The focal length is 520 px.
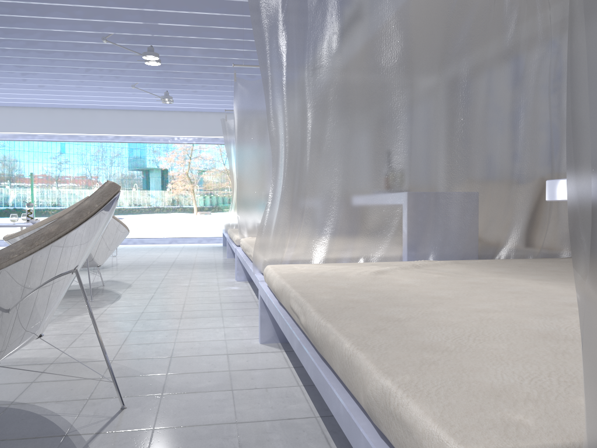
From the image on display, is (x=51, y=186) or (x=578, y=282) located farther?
(x=51, y=186)

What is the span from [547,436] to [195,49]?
20.1 feet

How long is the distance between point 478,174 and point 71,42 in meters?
5.02

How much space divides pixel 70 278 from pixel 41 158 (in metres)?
10.3

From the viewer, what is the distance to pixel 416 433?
66cm

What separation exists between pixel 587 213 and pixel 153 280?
4722mm

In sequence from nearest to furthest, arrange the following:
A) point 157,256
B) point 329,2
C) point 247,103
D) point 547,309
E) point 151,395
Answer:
point 547,309 → point 151,395 → point 329,2 → point 247,103 → point 157,256

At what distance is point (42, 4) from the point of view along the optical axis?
15.8 ft

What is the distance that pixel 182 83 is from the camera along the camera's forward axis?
293 inches

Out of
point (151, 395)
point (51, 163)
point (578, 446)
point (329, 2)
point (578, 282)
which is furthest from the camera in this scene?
point (51, 163)

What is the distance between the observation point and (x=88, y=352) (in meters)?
2.39

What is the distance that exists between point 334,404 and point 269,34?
80.2 inches

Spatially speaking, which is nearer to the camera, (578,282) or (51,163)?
(578,282)

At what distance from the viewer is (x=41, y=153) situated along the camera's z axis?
35.3 ft

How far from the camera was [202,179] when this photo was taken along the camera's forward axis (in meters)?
11.3

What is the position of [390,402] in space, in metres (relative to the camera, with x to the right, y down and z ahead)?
(0.13, 0.26, 0.75)

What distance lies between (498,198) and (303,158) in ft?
3.61

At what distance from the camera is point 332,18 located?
2583mm

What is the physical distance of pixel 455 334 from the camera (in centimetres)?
107

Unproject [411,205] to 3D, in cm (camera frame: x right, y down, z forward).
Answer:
(58, -9, 267)

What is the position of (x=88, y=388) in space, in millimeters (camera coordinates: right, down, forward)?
(-777, 609, 1912)

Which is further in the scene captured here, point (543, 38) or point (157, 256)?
point (157, 256)

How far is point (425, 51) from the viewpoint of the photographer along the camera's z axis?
2696mm
